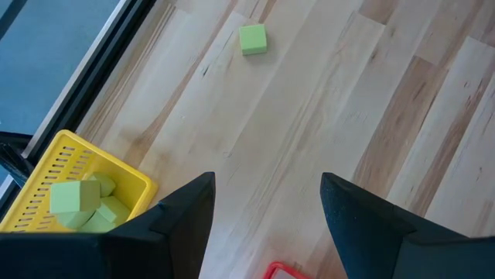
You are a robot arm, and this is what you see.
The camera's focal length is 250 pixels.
> During a right-to-left gripper sweep in the camera's view, is the light green cube located at (107, 184) reached before or after the gripper's present spot?
After.
> If the gripper and the light green cube located at (107, 184) were listed in the camera's left-to-right order, would the light green cube located at (107, 184) come last?
No.
